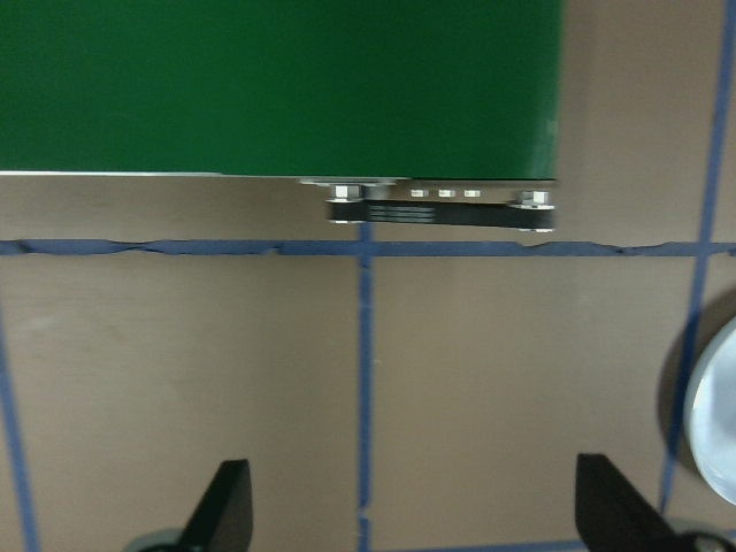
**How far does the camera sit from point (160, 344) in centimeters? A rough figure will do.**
approx. 36cm

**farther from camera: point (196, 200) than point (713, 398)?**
no

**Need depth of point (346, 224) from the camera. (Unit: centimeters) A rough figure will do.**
approx. 35cm

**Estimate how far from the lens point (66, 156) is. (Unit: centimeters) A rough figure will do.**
approx. 25cm

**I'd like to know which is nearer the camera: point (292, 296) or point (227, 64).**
point (227, 64)

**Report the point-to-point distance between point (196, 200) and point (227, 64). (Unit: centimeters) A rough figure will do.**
approx. 11cm

